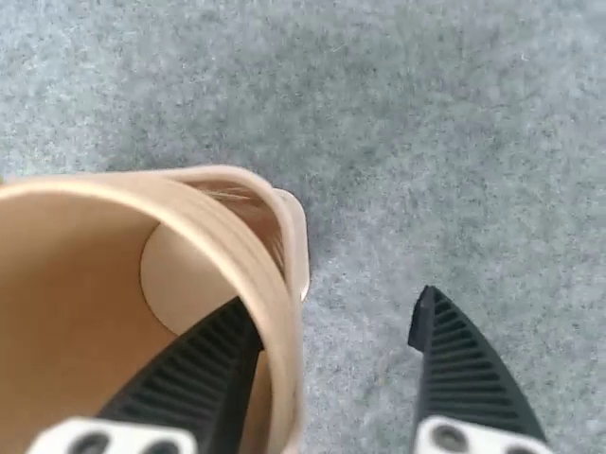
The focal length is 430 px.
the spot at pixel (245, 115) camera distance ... 259 millimetres
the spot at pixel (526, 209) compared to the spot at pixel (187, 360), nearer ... the spot at pixel (187, 360)
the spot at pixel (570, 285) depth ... 249 millimetres
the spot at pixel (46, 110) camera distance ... 264 millimetres
